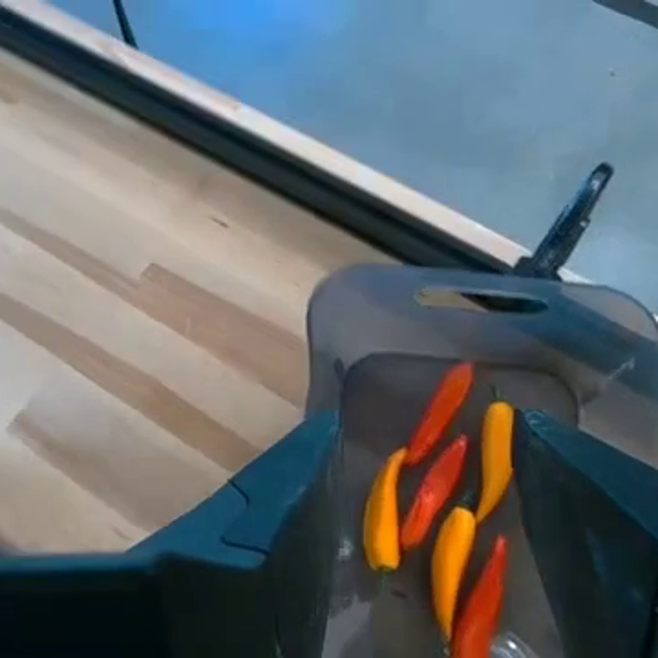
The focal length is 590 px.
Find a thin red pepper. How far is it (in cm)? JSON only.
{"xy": [443, 474], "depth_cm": 27.8}
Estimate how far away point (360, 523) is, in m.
0.279
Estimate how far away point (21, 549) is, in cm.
27.5
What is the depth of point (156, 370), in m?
0.307
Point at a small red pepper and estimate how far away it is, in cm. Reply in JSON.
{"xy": [476, 627], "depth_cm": 25.2}
